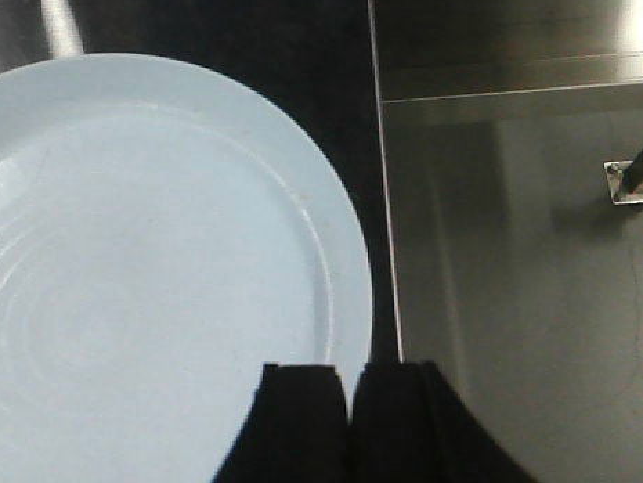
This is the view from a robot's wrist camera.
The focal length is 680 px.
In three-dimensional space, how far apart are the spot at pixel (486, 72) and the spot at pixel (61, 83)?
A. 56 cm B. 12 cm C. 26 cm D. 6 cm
A
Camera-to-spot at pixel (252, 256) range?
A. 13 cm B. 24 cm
B
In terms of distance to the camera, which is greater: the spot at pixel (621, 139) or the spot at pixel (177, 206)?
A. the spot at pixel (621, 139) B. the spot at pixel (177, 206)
A
